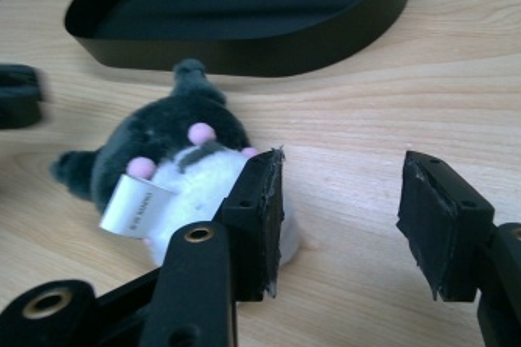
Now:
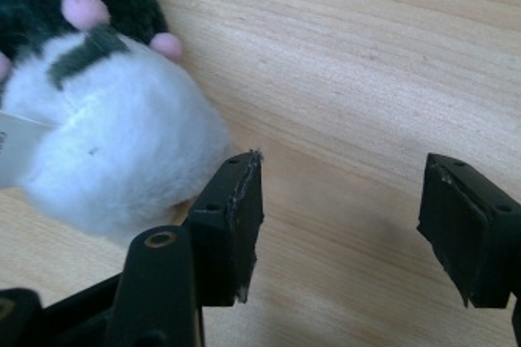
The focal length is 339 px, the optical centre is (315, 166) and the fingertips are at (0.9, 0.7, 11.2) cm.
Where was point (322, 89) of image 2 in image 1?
[370, 177]
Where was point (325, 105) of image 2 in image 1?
[373, 188]
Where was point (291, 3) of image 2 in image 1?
[339, 123]
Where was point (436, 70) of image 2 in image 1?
[464, 149]
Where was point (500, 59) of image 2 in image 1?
out of view
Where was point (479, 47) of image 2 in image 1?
[499, 126]
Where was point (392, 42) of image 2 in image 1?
[423, 135]
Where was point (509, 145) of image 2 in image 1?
out of view
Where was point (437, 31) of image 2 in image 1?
[459, 122]
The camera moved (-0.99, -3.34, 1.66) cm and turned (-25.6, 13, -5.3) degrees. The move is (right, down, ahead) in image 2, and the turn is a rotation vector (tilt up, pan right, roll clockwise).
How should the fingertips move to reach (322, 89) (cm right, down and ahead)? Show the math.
Same point in image 1: (370, 177)
Lens distortion: small
Corrected for the turn = (370, 177) rotated by (25.6, -13, 5.3) degrees = (299, 19)
Shift in y = 19 - 89 = -70 px
Pixels from centre = 19 - 166 = -147 px
Depth = (focal length * move down - pixels from centre * move ahead) / shift = (339 * (-3.34) - (-147) * 1.66) / (-70) = (-1132.26 - (-244.02)) / (-70) = -888.24 / (-70) = 12.7 cm
Right of the camera = (x - centre x) * depth / focal length = (322 - 315) * 12.7 / 339 = 0.3 cm
Down from the camera = (y - centre y) * depth / focal length = (89 - 166) * 12.7 / 339 = -2.9 cm
From the fingertips = (right, down, depth) - fingertips = (0.3, -2.9, 12.7) - (0.9, 0.7, 11.2) = (-0.6, -3.6, 1.5) cm
Would the fingertips close on that exact spot? no
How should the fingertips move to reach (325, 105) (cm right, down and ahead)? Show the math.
Same point in image 1: (373, 188)
Lens distortion: small
Corrected for the turn = (373, 188) rotated by (25.6, -13, 5.3) degrees = (301, 32)
Shift in y = 32 - 105 = -73 px
Pixels from centre = 32 - 166 = -134 px
Depth = (focal length * move down - pixels from centre * move ahead) / shift = (339 * (-3.34) - (-134) * 1.66) / (-73) = (-1132.26 - (-222.44)) / (-73) = -909.82 / (-73) = 12.5 cm
Right of the camera = (x - centre x) * depth / focal length = (325 - 315) * 12.5 / 339 = 0.4 cm
Down from the camera = (y - centre y) * depth / focal length = (105 - 166) * 12.5 / 339 = -2.2 cm
From the fingertips = (right, down, depth) - fingertips = (0.4, -2.2, 12.5) - (0.9, 0.7, 11.2) = (-0.5, -2.9, 1.3) cm
Would the fingertips close on that exact spot? no
